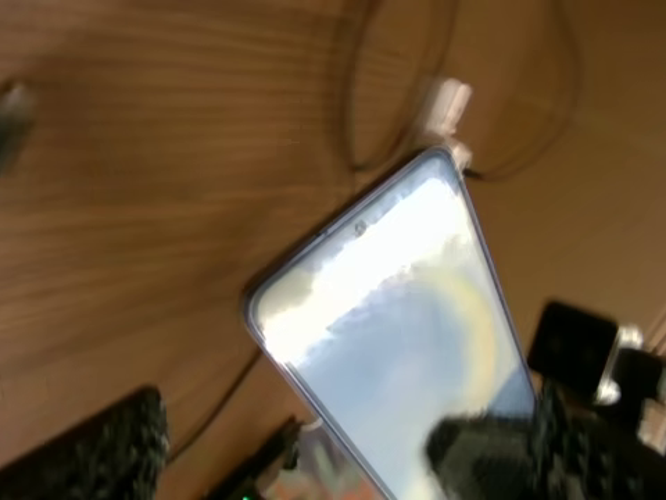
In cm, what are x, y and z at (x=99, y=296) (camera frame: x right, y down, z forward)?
(-11.5, 2.3, 22.8)

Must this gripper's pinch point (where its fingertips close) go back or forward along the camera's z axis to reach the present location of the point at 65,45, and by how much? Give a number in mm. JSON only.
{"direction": "forward", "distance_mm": 64}

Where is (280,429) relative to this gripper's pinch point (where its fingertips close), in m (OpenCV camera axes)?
(-0.074, 0.210, 0.521)

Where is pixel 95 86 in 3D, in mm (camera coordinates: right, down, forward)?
(-90, -62, 175)

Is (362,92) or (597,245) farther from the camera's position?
(597,245)

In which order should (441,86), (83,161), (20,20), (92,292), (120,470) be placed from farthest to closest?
(441,86) → (92,292) → (83,161) → (20,20) → (120,470)

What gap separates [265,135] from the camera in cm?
27.5

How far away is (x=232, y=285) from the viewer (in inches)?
12.97

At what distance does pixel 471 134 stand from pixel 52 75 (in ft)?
2.119

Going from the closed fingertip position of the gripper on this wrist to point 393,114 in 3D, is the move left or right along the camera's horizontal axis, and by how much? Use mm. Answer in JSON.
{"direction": "right", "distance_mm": 52}

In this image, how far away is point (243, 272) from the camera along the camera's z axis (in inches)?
13.07

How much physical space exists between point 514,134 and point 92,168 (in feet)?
2.591

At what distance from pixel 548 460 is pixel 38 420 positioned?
0.247 metres

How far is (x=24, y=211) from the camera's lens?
0.576 feet

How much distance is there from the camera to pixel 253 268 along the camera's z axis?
0.342 meters

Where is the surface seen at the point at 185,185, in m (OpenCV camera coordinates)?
(-0.077, -0.034, 0.240)

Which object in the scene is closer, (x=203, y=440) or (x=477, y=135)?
(x=203, y=440)

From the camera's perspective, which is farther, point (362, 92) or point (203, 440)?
point (203, 440)

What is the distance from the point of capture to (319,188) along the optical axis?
0.369 metres

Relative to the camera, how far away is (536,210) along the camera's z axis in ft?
2.703

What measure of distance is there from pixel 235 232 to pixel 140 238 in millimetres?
75

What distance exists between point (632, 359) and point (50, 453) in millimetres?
229

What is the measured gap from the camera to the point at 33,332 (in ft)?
0.677

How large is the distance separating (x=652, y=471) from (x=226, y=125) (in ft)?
0.760

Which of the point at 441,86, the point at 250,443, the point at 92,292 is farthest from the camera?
the point at 250,443

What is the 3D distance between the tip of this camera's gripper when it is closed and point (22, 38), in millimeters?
154

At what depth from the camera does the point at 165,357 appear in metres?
0.303
